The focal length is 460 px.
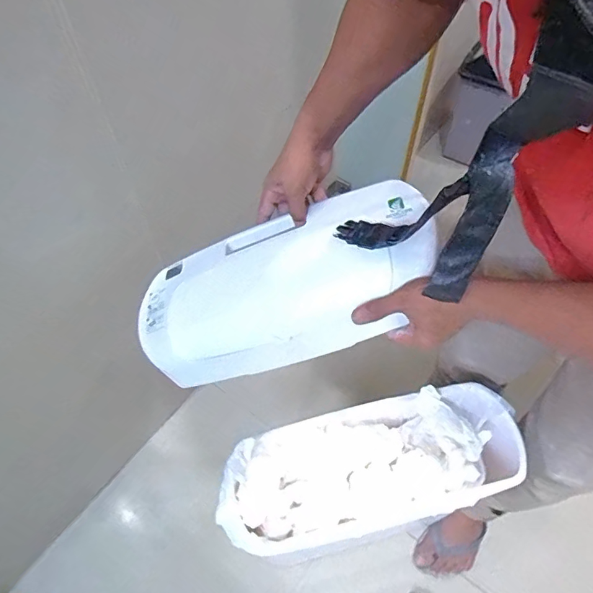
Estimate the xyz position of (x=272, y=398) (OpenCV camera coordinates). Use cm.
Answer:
(-5.8, 24.9, 112.5)

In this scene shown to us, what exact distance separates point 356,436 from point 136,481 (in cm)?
59.6

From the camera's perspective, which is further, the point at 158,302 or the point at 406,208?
the point at 158,302

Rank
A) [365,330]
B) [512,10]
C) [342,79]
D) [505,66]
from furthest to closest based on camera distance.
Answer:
[365,330], [342,79], [505,66], [512,10]

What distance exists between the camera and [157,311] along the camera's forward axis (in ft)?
2.119

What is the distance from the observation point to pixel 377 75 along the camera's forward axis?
50.9cm

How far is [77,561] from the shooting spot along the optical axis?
920mm

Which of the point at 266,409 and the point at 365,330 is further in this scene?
the point at 266,409

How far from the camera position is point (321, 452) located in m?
0.671

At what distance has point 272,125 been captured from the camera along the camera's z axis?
0.872 meters

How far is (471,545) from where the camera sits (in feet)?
3.100

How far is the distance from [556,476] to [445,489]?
0.163 m

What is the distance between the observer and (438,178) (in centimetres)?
172.0

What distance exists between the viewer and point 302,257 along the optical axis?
1.918ft

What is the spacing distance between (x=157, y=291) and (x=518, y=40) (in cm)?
54.4

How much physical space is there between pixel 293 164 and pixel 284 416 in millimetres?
714

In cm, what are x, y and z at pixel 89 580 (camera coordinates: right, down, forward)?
(-40.5, 55.7, 90.3)

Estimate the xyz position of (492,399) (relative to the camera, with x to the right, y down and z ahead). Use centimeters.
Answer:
(29.7, 15.6, 70.0)

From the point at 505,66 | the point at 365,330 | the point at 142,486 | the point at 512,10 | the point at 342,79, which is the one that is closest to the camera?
the point at 512,10

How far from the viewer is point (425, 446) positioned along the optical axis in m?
0.662

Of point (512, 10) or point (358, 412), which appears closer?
point (512, 10)

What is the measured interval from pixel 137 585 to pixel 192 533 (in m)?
0.135

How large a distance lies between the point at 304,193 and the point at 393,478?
40.7 centimetres
